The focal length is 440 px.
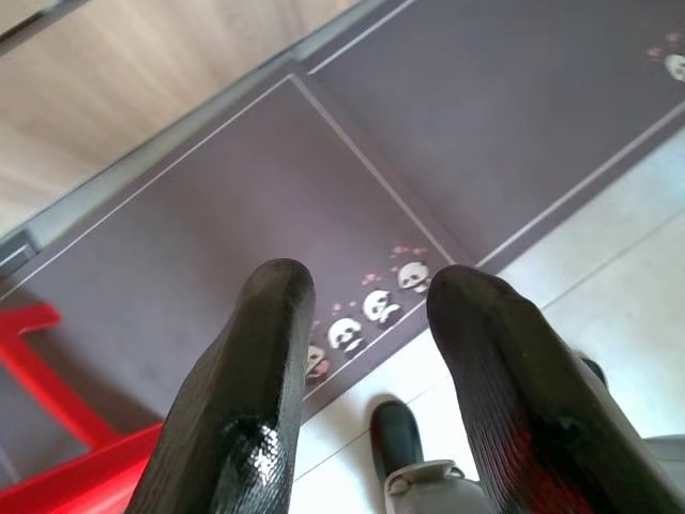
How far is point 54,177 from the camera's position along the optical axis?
2.084 feet

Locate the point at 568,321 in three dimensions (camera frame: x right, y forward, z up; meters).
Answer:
(0.335, 0.647, -0.102)

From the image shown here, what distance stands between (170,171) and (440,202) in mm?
429

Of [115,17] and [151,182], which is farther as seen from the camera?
[151,182]

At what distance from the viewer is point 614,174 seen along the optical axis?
67.2cm

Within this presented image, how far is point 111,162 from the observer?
0.690 m

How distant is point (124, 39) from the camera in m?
0.495

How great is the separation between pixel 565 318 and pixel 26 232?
852 millimetres

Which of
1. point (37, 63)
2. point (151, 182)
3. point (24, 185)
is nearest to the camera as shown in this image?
point (37, 63)

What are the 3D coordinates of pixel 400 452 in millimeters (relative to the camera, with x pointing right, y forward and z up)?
(77, 599, -274)

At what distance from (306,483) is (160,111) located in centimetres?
59.0

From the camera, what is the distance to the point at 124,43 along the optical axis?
0.500 meters

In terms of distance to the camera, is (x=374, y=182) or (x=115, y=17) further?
(x=374, y=182)

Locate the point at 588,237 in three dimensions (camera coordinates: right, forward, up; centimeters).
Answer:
(37.1, 66.2, 2.5)

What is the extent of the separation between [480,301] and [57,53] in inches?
21.65

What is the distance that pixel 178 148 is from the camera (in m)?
0.700

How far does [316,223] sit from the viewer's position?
0.672 m

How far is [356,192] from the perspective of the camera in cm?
67.5

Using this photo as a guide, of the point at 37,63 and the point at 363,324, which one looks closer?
the point at 37,63

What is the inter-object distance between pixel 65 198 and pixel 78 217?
0.041 meters

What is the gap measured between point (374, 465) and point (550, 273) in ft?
1.272

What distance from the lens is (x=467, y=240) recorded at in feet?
2.172

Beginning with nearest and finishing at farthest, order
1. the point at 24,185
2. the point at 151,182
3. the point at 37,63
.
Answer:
the point at 37,63 → the point at 24,185 → the point at 151,182
